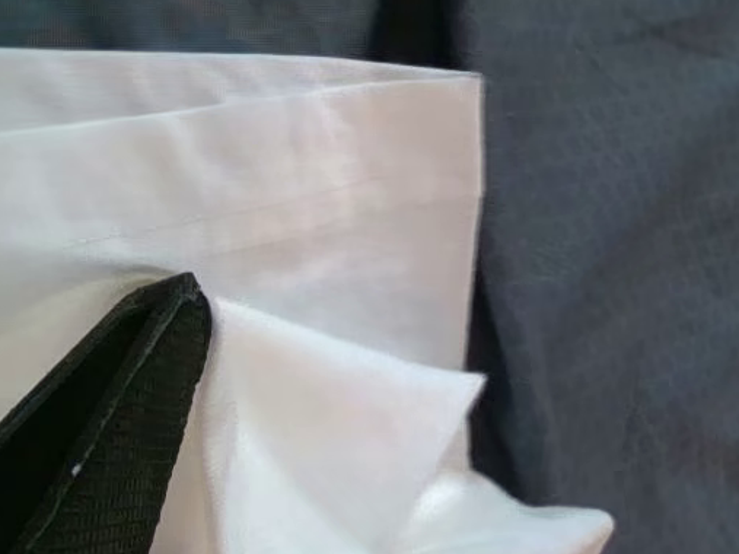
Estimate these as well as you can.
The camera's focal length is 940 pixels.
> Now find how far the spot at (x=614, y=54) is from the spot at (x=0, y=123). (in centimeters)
Approximately 17.4 cm.
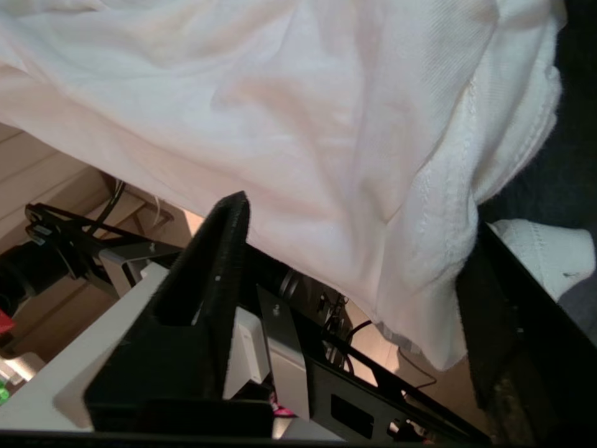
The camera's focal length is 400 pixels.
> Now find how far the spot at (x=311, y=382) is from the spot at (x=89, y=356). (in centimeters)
Approximately 27.0 cm.
